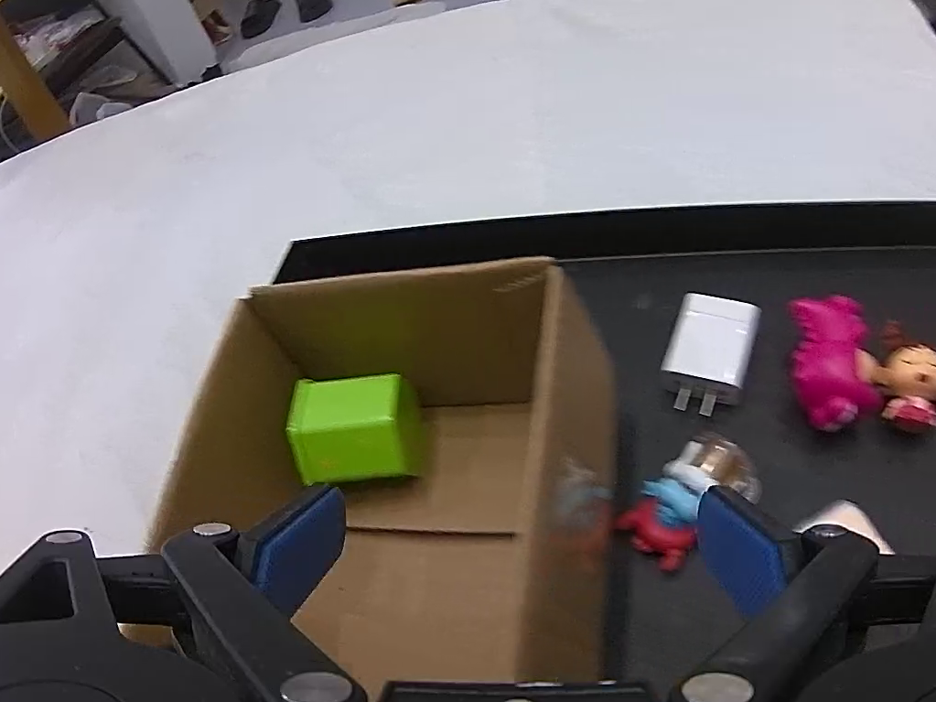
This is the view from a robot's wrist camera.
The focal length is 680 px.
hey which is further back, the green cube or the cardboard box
the green cube
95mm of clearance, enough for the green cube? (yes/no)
yes
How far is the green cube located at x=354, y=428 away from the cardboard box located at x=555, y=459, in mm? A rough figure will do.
roughly 112mm
